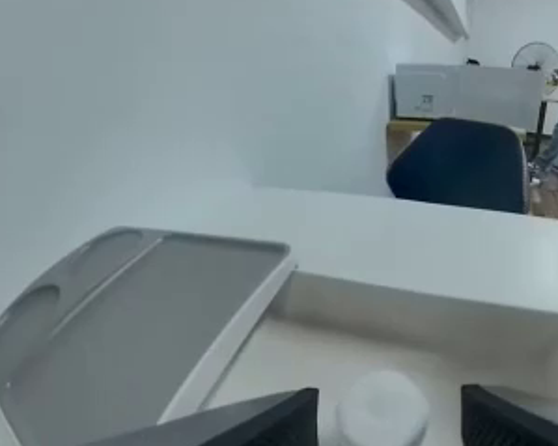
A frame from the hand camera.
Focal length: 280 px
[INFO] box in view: Yes
